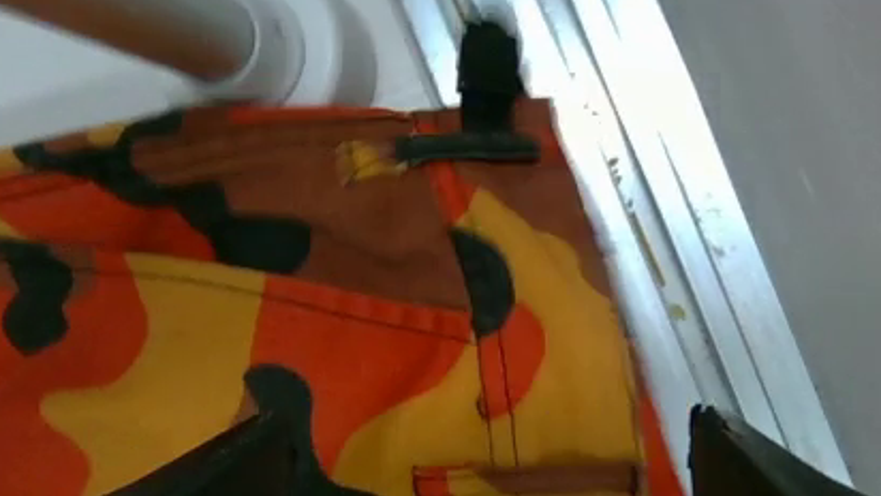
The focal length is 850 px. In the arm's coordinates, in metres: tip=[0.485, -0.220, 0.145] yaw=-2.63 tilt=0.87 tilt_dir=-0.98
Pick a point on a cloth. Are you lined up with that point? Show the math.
Cloth: pixel (60, 311)
Going straight down, the gripper lands at: (540, 378)
Error right in the picture ≈ -0.147 m
Error up in the picture ≈ 0.023 m
Picture right, in the arm's axes = (cos(yaw), sin(yaw)) = (cos(-2.63), sin(-2.63)) = (-0.872, -0.490)
Picture up, in the arm's axes = (-sin(yaw), cos(yaw)) = (0.490, -0.872)
Move = error right · picture right + error up · picture up = -0.147 · (-0.872, -0.490) + 0.023 · (0.490, -0.872) = (0.139, 0.052) m
Target = tip + move = (0.485, -0.220) + (0.139, 0.052) = (0.624, -0.168) m
Distance to move = √(0.139² + 0.052²) = 0.148 m
Lined up (within 0.02 m)? 0.148 ≥ 0.02, so no
